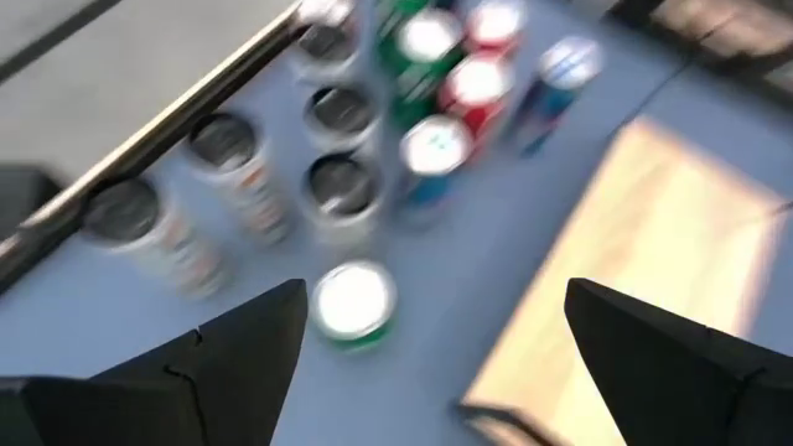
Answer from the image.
The span of the blue-topped can at <436, 144> from edge to edge is 4.7cm.
The blue-topped can at <436, 144> has a depth from the camera of 33.2cm.
Tip to tip, the blue-topped can at <436, 144> measures about 9.8cm.
